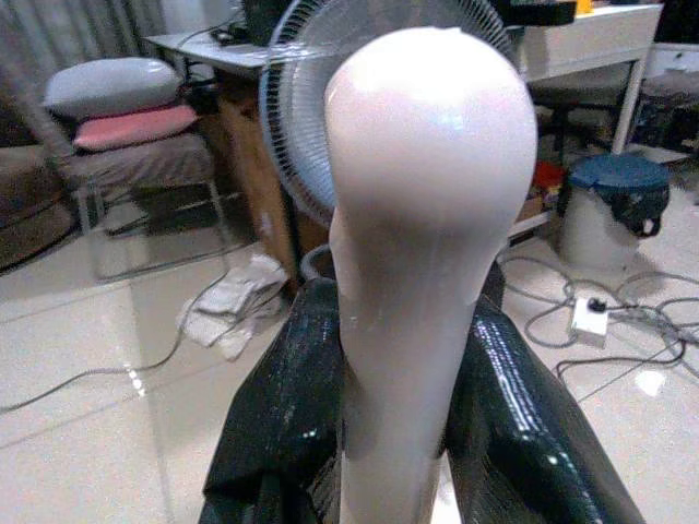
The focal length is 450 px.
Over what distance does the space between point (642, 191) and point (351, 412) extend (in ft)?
4.162

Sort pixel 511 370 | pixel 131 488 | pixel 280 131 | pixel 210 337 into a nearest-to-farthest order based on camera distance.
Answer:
pixel 511 370 < pixel 280 131 < pixel 131 488 < pixel 210 337

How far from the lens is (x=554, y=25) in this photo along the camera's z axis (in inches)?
37.80

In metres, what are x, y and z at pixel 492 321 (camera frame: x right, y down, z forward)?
(0.022, 0.010, 0.071)

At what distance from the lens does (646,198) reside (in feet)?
3.622

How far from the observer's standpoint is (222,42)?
1.252 meters

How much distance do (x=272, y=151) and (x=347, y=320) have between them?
2.080 ft

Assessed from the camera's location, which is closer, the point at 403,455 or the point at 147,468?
the point at 403,455

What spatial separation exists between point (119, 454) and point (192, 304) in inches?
16.28

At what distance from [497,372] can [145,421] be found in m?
1.044

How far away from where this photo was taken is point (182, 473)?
2.757 feet

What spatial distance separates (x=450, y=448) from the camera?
0.253 ft

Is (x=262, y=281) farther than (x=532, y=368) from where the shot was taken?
Yes

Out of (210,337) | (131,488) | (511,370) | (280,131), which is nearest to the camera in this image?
(511,370)

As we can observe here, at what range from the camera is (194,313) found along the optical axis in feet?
4.005

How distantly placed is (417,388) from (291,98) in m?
0.649

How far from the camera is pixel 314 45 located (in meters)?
0.656

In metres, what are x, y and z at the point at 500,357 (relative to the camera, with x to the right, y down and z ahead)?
(0.022, 0.014, 0.065)

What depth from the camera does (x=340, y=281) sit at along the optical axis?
0.200ft

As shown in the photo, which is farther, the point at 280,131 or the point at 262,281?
the point at 262,281

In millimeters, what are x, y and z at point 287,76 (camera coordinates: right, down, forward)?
(-93, -266, 650)

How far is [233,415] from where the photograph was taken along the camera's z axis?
0.063m

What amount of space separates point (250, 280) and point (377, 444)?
3.808 feet
